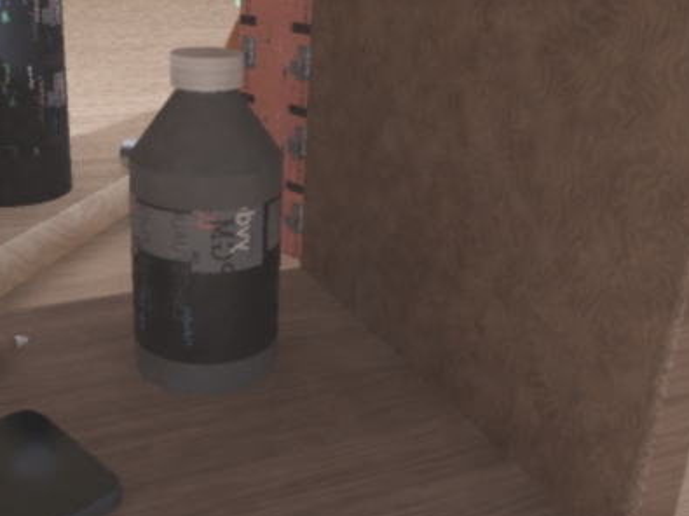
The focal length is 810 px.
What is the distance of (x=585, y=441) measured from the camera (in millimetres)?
290

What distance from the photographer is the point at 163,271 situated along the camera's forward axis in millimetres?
329

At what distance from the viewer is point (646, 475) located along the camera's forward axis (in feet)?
0.881

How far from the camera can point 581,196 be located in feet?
0.897

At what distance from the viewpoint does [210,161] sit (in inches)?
12.32

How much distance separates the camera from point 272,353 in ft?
1.211

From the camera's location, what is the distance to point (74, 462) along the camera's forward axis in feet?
0.947

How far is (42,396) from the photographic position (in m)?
0.339
